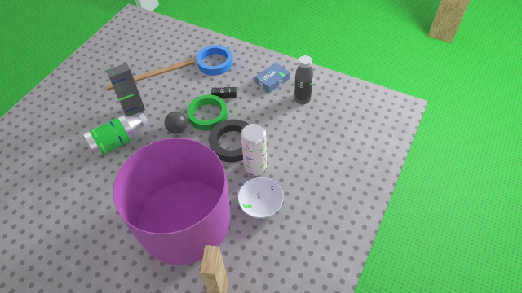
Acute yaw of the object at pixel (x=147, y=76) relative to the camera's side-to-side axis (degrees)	23 degrees
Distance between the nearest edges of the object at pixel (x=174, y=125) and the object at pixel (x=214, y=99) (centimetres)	0.7 cm
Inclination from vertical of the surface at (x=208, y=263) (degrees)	90 degrees
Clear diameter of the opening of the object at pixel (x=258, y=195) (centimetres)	9.6 cm
